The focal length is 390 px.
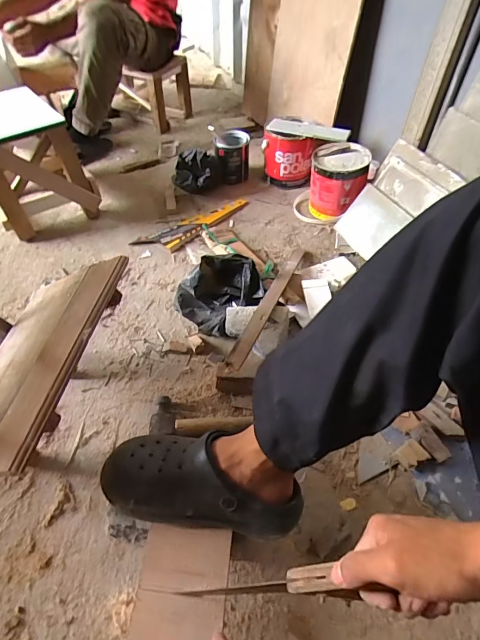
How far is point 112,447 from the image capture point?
0.699 metres

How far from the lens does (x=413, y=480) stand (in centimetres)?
65.7

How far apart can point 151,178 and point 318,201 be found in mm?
555

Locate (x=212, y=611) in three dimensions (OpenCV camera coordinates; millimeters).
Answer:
(-33, 355, 478)

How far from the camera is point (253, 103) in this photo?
58.01 inches

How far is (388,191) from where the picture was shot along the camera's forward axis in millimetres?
974

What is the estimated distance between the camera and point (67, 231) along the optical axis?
3.525 feet

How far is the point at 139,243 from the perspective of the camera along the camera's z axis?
1.040 m

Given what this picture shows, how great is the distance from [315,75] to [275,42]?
255mm

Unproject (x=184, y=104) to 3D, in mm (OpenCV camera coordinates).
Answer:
(-212, -828, 1513)

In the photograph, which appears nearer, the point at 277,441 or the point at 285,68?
the point at 277,441

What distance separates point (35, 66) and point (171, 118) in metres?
0.479

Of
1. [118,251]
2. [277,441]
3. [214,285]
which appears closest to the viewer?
[277,441]

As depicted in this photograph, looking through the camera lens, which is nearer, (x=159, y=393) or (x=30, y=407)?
(x=30, y=407)

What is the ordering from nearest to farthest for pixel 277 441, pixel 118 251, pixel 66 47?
pixel 277 441 < pixel 118 251 < pixel 66 47

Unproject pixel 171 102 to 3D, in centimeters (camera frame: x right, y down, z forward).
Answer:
(-27.8, -88.7, 160.0)

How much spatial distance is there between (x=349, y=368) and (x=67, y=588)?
0.525 meters

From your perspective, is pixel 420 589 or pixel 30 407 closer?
pixel 420 589

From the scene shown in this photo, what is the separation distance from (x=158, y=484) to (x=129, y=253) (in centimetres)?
66.8

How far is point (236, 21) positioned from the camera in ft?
5.085

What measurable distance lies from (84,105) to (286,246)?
2.521 ft

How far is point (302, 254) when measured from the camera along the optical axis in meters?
1.011

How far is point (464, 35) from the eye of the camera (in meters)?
0.895
